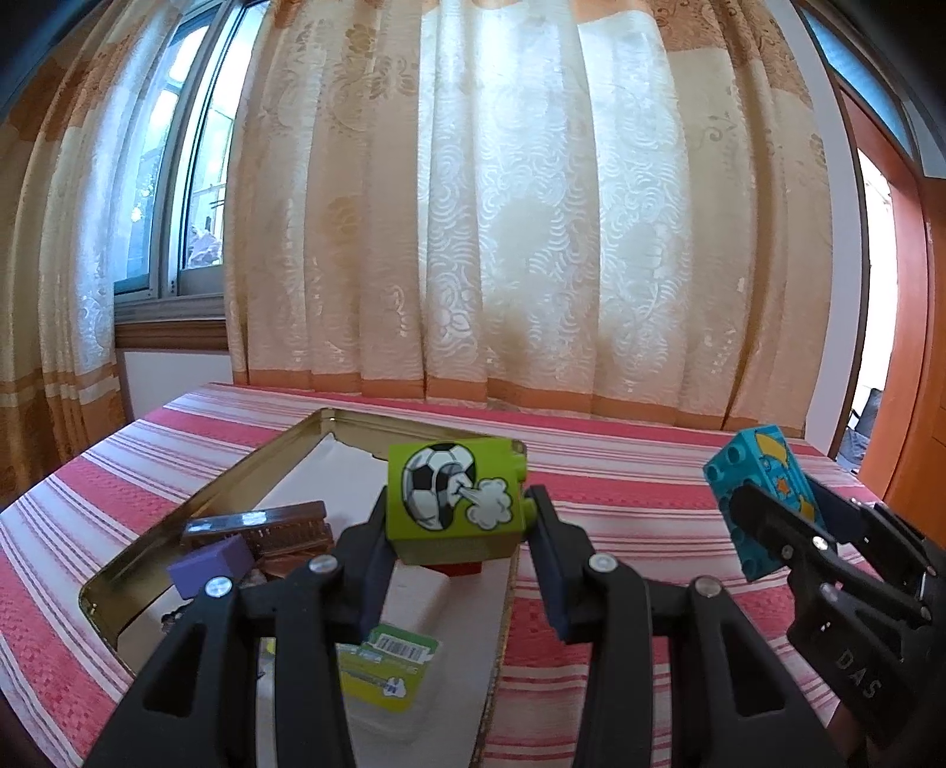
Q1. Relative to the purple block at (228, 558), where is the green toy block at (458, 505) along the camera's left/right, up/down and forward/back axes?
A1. right by 12 centimetres, up by 5 centimetres, back by 4 centimetres

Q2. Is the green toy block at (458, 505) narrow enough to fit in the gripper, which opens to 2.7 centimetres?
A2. no

